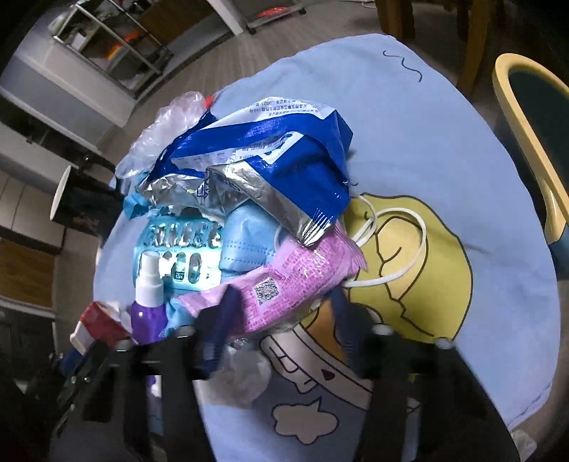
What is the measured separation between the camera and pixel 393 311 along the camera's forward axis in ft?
0.35

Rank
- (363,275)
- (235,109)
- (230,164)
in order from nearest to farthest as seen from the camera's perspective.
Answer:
1. (230,164)
2. (363,275)
3. (235,109)

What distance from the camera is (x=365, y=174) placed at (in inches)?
5.21

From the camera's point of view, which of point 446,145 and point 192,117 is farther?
point 192,117

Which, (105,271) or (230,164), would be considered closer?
(230,164)

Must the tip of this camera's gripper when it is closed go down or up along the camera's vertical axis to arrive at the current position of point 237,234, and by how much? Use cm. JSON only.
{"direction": "up", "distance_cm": 3.7}

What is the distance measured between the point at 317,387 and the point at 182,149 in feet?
0.60

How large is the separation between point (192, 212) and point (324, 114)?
5.13 inches

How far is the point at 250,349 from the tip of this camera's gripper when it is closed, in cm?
5.0

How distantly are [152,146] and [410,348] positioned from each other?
25.7 cm

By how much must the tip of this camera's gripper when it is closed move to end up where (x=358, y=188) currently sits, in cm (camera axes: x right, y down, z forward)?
(4.6, -6.6, 0.3)

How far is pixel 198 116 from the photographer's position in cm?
19.0

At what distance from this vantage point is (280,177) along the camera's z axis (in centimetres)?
8.9

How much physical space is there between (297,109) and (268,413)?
0.19 meters

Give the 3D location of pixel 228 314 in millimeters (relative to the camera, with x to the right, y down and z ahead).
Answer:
(-25, 36, 91)

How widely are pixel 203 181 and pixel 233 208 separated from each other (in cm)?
2.5

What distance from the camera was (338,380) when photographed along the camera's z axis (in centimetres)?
10.8

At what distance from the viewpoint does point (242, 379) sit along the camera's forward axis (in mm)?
124

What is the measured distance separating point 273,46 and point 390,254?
990 mm

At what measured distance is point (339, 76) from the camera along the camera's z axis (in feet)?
0.54

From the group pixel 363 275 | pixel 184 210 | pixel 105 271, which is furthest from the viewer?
pixel 105 271

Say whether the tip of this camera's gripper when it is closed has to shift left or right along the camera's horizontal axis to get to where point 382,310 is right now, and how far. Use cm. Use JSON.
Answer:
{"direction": "right", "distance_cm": 5.5}

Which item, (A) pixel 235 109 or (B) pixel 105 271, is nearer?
(A) pixel 235 109

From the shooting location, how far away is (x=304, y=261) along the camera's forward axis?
10.6cm

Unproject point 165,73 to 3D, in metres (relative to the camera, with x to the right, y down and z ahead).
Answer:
(-1.025, -1.384, 1.273)

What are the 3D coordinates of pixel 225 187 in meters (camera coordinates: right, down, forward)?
(-0.032, -0.025, 0.112)

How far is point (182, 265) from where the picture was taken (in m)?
0.15
